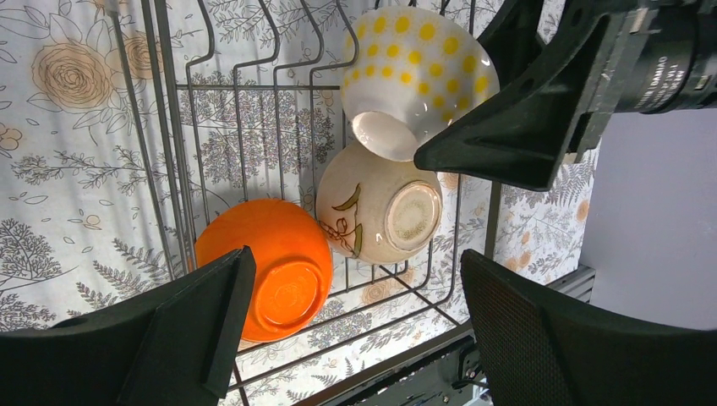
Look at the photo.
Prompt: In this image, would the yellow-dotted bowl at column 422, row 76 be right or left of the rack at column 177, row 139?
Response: Right.

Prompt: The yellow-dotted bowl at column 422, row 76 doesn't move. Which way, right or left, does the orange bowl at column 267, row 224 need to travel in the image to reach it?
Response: Right.

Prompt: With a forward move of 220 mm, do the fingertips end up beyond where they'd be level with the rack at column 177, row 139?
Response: Yes.

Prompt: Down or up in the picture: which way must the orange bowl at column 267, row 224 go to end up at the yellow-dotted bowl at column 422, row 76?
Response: Up.

